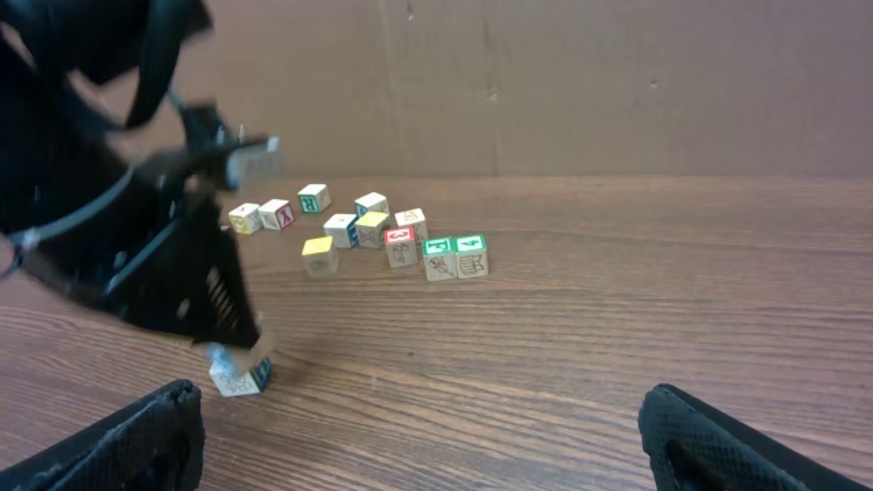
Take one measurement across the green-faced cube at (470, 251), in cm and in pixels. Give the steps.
Physical span ≈ 3.8 cm
Opposite edges: (469, 237), (473, 276)
Span in pixels = √((473 − 469)² + (276 − 237)²) = 39 px
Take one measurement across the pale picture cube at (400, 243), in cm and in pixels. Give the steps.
Physical span ≈ 4.0 cm
Opposite edges: (398, 228), (404, 265)
Span in pixels = √((404 − 398)² + (265 − 228)²) = 37 px
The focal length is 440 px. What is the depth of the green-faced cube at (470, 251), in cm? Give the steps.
Depth = focal length × physical span ÷ span in pixels = 440 × 3.8 ÷ 39 = 42.9 cm
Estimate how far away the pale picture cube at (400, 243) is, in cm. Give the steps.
Depth = focal length × physical span ÷ span in pixels = 440 × 4.0 ÷ 37 = 47.6 cm
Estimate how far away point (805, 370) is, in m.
0.289
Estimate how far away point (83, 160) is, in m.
0.188
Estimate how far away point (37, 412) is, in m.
0.359
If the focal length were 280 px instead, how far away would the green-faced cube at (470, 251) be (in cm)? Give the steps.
Depth = focal length × physical span ÷ span in pixels = 280 × 3.8 ÷ 39 = 27.3 cm
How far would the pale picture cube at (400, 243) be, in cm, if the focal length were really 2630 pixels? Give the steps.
Depth = focal length × physical span ÷ span in pixels = 2630 × 4.0 ÷ 37 = 284.3 cm
